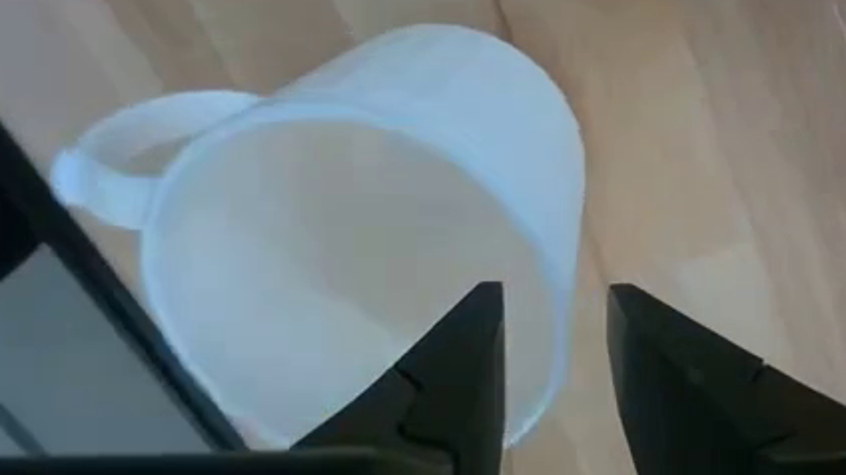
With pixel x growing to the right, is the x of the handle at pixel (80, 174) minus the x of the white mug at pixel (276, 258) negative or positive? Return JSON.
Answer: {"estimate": "negative"}
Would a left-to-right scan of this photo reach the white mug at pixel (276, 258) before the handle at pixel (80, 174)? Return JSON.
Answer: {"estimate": "no"}
